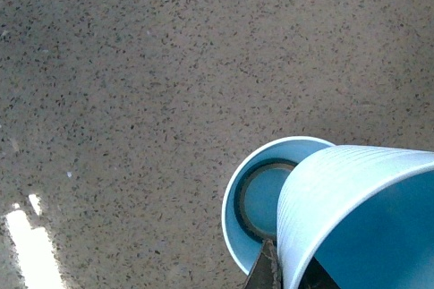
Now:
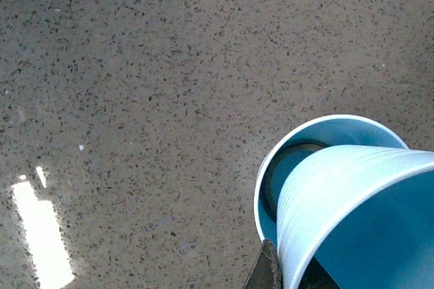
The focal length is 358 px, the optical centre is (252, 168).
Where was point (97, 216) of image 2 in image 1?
[85, 238]
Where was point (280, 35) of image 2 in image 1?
[249, 65]
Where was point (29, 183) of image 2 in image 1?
[22, 210]
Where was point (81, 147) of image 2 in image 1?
[69, 174]
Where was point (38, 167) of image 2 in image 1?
[31, 195]
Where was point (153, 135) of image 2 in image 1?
[136, 160]
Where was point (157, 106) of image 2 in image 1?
[139, 134]
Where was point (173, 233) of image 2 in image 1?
[157, 252]
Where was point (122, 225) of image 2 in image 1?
[108, 245]
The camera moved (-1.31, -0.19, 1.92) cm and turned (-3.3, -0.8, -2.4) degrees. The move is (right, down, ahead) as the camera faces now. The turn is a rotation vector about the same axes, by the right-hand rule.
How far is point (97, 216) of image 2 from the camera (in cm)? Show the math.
Same point in image 1: (85, 238)
Lens distortion: small
Without the rotation = (85, 238) rotated by (3.3, 0.8, 2.4) degrees = (90, 210)
Shift in x = 90 − 97 = -7 px, too small to triangulate
Depth ≈ 22.2 cm
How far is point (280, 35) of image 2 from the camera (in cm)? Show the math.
Same point in image 1: (249, 65)
Lens distortion: small
Without the rotation = (249, 65) rotated by (3.3, 0.8, 2.4) degrees = (259, 42)
Shift in x = 259 − 280 = -21 px
Pixels from centre = 259 − 252 = 7 px
Depth = (focal length × move right − pixels from centre × move ahead) ÷ shift = (358 × (-1.31) − 7 × 1.92) ÷ (-21) = (-468.98 − 13.44) ÷ (-21) = -482.42 ÷ (-21) = 23.0 cm
